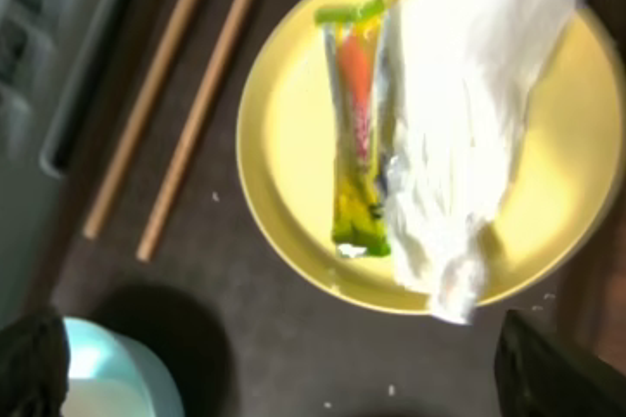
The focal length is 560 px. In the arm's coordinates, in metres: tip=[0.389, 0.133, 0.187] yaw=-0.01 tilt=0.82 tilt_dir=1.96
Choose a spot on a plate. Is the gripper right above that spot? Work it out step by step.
Plate: pixel (569, 170)
Spot straight below the gripper: (434, 342)
Error right in the picture ≈ 0.066 m
Error up in the picture ≈ 0.074 m
Picture right, in the arm's axes = (cos(yaw), sin(yaw)) = (cos(-0.01), sin(-0.01)) = (1.000, -0.010)
Picture up, in the arm's axes = (-sin(yaw), cos(yaw)) = (0.010, 1.000)
Move = error right × picture right + error up × picture up = 0.066 × (1.000, -0.010) + 0.074 × (0.010, 1.000) = (0.067, 0.073) m
Goal = tip + move = (0.389, 0.133) + (0.067, 0.073) = (0.456, 0.206) m
Distance to move = √(0.067² + 0.073²) = 0.099 m
Lined up (within 0.02 m)? 0.099 ≥ 0.02, so no
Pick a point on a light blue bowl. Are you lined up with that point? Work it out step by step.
Light blue bowl: pixel (109, 359)
Spot straight below the gripper: (434, 342)
Error right in the picture ≈ -0.156 m
Error up in the picture ≈ -0.010 m
Picture right, in the arm's axes = (cos(yaw), sin(yaw)) = (cos(-0.01), sin(-0.01)) = (1.000, -0.010)
Picture up, in the arm's axes = (-sin(yaw), cos(yaw)) = (0.010, 1.000)
Move = error right × picture right + error up × picture up = -0.156 × (1.000, -0.010) + (-0.010) × (0.010, 1.000) = (-0.156, -0.008) m
Goal = tip + move = (0.389, 0.133) + (-0.156, -0.008) = (0.233, 0.125) m
Distance to move = √((-0.156)² + (-0.008)²) = 0.156 m
Lined up (within 0.02 m)? 0.156 ≥ 0.02, so no
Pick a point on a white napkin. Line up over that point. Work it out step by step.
White napkin: pixel (490, 0)
Spot straight below the gripper: (434, 342)
Error right in the picture ≈ 0.043 m
Error up in the picture ≈ 0.149 m
Picture right, in the arm's axes = (cos(yaw), sin(yaw)) = (cos(-0.01), sin(-0.01)) = (1.000, -0.010)
Picture up, in the arm's axes = (-sin(yaw), cos(yaw)) = (0.010, 1.000)
Move = error right × picture right + error up × picture up = 0.043 × (1.000, -0.010) + 0.149 × (0.010, 1.000) = (0.044, 0.149) m
Goal = tip + move = (0.389, 0.133) + (0.044, 0.149) = (0.433, 0.282) m
Distance to move = √(0.044² + 0.149²) = 0.155 m
Lined up to begin with (within 0.02 m)? 0.155 ≥ 0.02, so no
